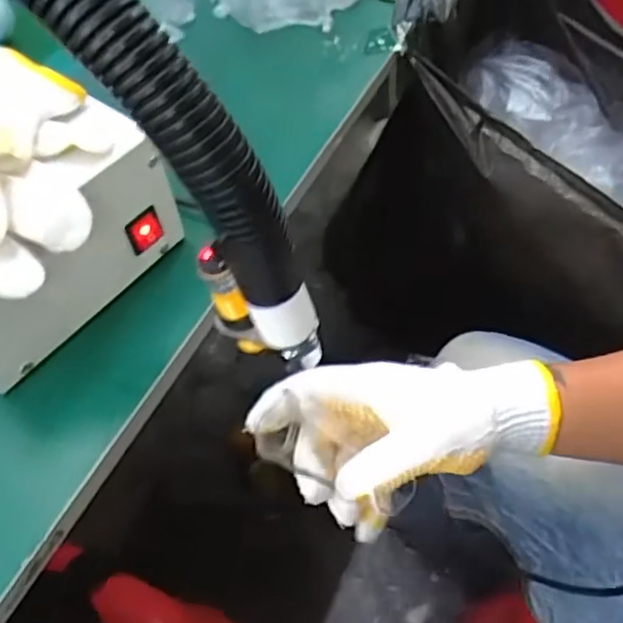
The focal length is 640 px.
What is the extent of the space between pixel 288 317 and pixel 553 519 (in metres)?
0.34

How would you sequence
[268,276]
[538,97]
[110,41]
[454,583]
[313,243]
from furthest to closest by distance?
1. [313,243]
2. [454,583]
3. [538,97]
4. [268,276]
5. [110,41]

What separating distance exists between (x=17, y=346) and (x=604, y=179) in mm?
698

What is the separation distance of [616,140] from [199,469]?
83.1 centimetres

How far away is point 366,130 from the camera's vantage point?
1.31m

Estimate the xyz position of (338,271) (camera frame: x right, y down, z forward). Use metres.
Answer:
(0.051, -0.073, 1.138)

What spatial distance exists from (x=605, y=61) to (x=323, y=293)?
60.8cm

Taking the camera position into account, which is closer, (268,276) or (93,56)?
(93,56)

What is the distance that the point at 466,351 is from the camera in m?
0.63

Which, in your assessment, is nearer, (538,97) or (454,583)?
(538,97)

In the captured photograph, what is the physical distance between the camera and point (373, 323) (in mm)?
1167

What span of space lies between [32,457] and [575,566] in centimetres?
39.5

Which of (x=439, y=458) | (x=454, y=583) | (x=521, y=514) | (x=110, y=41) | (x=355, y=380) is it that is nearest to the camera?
(x=110, y=41)

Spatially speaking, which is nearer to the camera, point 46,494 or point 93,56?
point 93,56

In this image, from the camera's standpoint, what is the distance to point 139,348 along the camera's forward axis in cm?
43.8

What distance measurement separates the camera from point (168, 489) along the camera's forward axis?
1118 mm

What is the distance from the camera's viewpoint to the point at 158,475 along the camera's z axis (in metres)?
1.12

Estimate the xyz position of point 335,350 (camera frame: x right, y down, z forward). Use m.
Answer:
(0.047, 0.070, 1.201)

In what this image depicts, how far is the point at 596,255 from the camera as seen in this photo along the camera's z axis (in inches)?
26.17

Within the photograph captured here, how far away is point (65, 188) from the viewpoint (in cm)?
37.5

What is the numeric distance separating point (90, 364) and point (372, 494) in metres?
0.20

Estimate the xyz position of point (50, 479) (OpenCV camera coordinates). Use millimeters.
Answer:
(-155, 99, 417)

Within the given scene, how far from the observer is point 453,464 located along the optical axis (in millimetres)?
378
